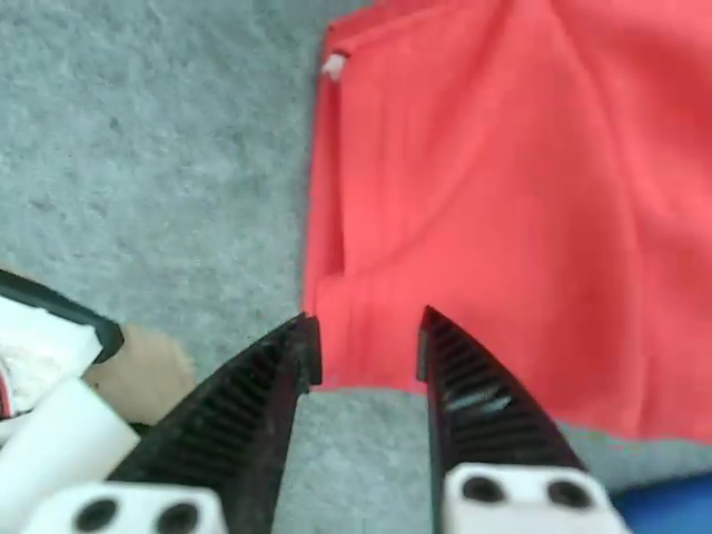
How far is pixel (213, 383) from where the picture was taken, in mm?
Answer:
102 mm
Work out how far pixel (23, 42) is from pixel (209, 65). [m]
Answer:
0.047 m
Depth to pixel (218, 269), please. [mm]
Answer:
154 mm
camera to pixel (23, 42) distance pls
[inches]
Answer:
5.0 in
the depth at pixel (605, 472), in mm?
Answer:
190 mm
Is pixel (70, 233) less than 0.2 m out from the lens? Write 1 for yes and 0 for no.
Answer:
1
